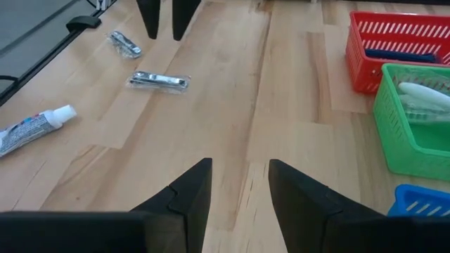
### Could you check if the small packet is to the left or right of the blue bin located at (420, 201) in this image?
Left

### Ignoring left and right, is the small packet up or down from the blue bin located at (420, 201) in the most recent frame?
Up

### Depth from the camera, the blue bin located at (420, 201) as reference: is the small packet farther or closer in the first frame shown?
Farther

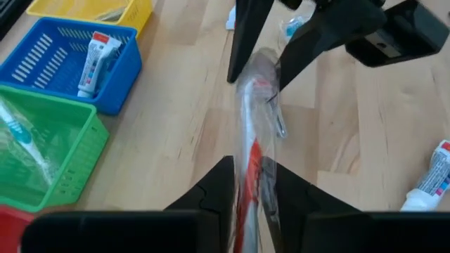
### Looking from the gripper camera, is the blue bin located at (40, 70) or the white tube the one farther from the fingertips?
The blue bin

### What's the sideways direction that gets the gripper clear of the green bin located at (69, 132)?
Right

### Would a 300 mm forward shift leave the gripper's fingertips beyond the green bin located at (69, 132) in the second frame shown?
Yes

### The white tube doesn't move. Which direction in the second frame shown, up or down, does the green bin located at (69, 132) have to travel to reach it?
Down

